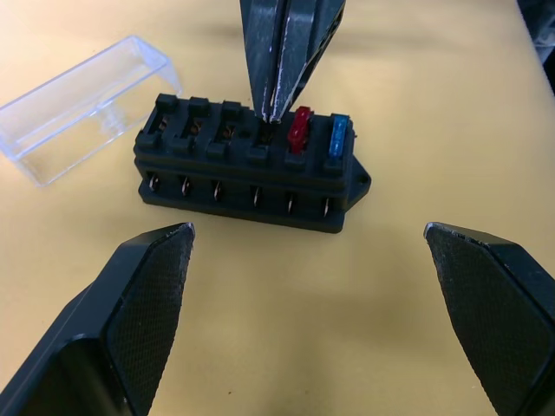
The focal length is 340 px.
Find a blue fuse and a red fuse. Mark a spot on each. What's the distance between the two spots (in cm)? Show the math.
Blue fuse: pixel (339, 134), depth ≈ 13.2 cm
Red fuse: pixel (298, 128), depth ≈ 13.3 cm
Difference in the image plane ≈ 1.6 cm
Depth difference = 13.3 − 13.2 = 0.1 cm
Distance = √(difference in the image plane² + depth difference²) = √(1.6² + 0.1²) = 1.6 cm
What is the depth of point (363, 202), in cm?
15.2
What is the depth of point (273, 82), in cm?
10.2
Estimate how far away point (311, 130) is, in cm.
13.9
